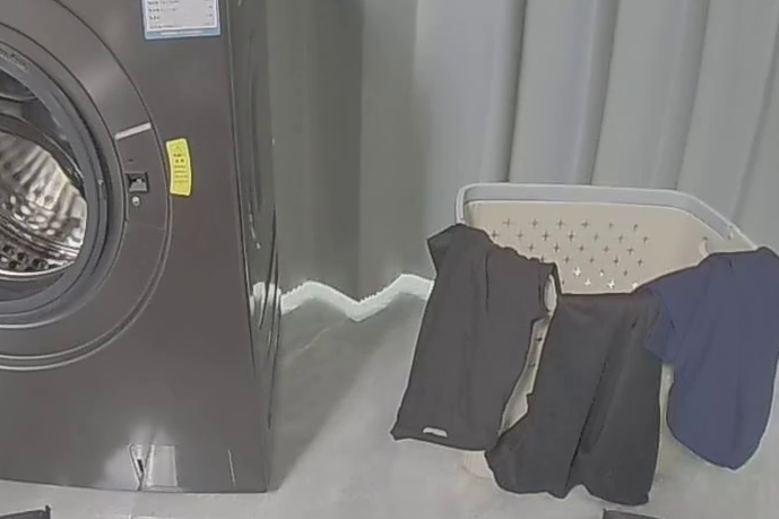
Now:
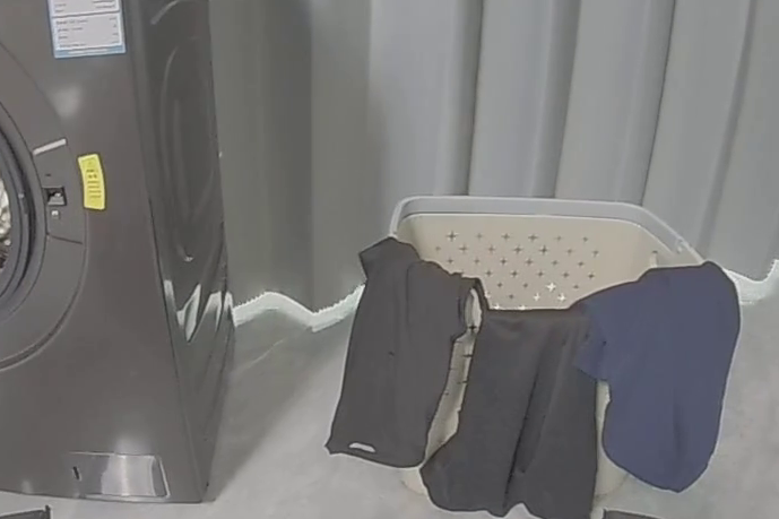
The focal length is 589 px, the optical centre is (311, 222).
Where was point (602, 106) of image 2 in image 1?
[639, 96]
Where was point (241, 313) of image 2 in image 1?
[286, 303]
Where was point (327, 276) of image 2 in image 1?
[371, 264]
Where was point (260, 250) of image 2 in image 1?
[303, 239]
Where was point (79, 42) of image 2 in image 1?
[172, 23]
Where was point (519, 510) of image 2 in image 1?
[579, 491]
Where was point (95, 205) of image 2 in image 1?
[181, 190]
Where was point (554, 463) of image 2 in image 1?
[617, 443]
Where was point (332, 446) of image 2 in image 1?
[399, 431]
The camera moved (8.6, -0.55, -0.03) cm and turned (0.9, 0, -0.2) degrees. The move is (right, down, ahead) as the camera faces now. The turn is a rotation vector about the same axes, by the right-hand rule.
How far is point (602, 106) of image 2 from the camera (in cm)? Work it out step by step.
Match in image 1: (639, 96)
Lens distortion: too large to triangulate
Depth ≈ 107.9 cm
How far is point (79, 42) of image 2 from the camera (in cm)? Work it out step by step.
Match in image 1: (172, 23)
Lens distortion: too large to triangulate
Depth ≈ 49.4 cm
